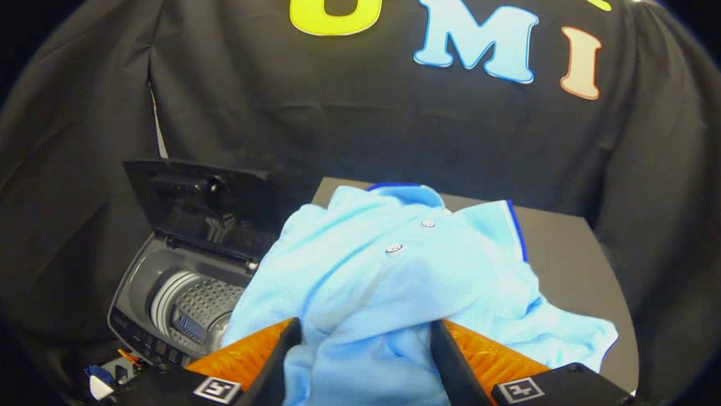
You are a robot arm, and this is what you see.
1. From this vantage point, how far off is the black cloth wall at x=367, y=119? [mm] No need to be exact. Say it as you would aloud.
eight hundred eleven millimetres
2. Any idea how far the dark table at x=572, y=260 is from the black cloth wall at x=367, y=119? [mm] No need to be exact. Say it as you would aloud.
seven hundred twenty-seven millimetres
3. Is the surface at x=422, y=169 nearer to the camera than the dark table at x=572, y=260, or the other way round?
the dark table at x=572, y=260
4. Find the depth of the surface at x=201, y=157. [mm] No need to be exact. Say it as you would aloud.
eight hundred fifty-three millimetres
